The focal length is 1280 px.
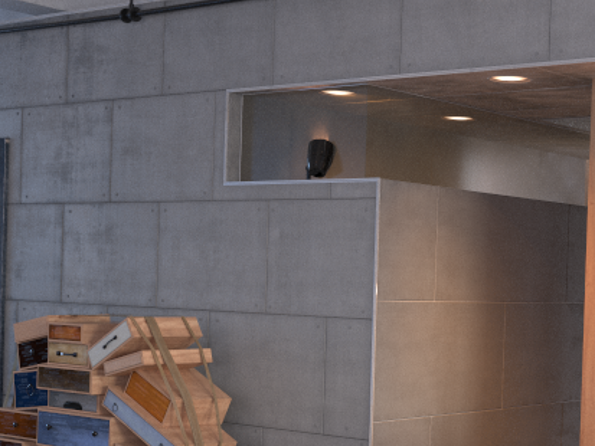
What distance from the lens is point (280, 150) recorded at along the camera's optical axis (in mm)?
8057

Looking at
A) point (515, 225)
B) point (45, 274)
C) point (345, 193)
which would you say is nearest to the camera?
point (345, 193)

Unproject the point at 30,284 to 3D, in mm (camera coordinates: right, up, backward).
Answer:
(-1876, -450, -9565)

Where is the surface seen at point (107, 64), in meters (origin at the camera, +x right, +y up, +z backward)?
(-1.26, 1.07, -9.08)

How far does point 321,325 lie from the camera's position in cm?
760

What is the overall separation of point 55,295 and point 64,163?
93cm

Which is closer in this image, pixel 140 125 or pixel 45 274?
pixel 140 125

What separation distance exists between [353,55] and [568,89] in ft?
4.16

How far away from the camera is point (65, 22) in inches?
364

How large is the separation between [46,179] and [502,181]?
325 cm

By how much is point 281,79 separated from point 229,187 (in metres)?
0.77

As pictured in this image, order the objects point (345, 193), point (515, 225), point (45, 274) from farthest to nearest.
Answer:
point (45, 274) → point (515, 225) → point (345, 193)

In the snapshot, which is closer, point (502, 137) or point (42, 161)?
point (502, 137)

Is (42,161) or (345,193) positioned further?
(42,161)

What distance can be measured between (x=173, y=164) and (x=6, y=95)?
6.27 ft

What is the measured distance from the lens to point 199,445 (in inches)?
292

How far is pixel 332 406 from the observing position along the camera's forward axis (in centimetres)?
751

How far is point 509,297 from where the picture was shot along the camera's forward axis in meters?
8.30

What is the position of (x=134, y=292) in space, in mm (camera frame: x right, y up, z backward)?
(-1064, -472, -8775)

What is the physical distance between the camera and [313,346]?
25.1 feet

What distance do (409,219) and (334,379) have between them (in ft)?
3.41

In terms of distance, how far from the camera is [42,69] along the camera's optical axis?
31.4ft

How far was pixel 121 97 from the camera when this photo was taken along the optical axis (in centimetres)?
897
